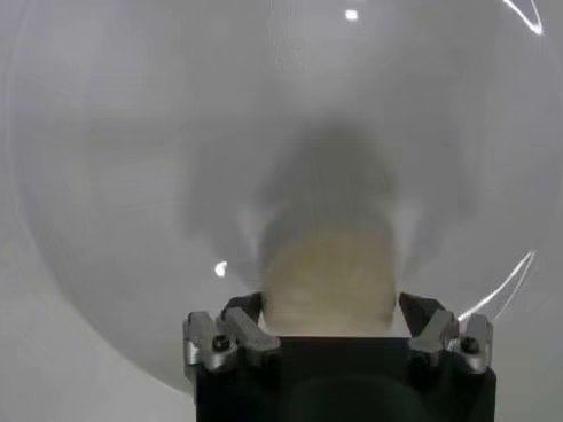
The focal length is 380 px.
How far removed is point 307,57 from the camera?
229 millimetres

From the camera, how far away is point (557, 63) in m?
0.24

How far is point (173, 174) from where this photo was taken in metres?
0.23

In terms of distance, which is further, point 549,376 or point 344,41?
point 549,376

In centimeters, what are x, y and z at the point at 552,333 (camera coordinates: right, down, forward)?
(19.6, 8.9, 25.3)

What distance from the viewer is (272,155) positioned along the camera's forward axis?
0.23 meters

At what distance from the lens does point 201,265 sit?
0.24m

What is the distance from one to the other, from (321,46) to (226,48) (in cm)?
5.7

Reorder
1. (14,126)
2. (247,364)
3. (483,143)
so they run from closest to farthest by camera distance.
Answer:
(247,364), (14,126), (483,143)

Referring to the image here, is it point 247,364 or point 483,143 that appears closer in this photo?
point 247,364

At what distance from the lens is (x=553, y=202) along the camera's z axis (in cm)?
23.9

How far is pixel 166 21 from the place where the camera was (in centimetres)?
22.1

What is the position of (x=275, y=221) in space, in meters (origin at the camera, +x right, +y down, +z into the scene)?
(-0.003, 0.007, 0.239)

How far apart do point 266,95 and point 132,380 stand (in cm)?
19.8

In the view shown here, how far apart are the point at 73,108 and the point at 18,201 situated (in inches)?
2.32

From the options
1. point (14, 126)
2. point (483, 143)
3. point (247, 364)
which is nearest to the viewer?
point (247, 364)

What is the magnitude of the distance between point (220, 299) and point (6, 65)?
18.4 cm

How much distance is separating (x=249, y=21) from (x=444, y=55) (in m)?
0.12

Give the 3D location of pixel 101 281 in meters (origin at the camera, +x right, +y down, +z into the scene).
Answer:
(-0.104, 0.041, 0.227)

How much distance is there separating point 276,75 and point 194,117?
5.6 centimetres

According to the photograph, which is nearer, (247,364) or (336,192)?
(247,364)

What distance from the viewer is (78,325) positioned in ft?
0.79

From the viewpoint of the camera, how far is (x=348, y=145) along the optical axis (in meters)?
0.24
